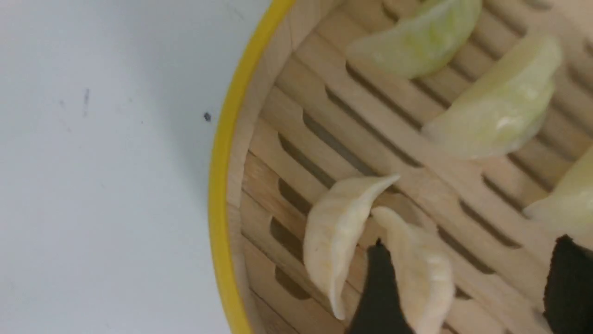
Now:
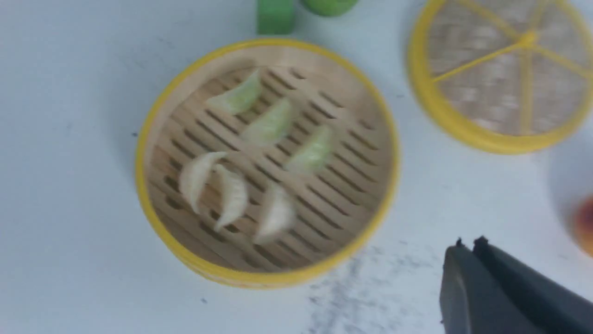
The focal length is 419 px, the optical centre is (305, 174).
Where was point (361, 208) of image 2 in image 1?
out of view
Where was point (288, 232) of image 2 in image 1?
out of view
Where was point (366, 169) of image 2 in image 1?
out of view
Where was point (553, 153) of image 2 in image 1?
out of view
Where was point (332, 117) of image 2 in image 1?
out of view
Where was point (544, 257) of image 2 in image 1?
out of view
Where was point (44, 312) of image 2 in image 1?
out of view
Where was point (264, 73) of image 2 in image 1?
out of view
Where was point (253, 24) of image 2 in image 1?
out of view
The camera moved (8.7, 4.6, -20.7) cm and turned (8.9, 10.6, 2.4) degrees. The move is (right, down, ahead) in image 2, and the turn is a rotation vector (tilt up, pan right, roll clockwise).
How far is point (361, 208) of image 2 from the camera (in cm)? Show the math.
In image 1: out of view, so can't triangulate
Depth ~ 38.2 cm
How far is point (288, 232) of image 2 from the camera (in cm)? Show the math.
In image 1: out of view, so can't triangulate
Depth ~ 37.7 cm
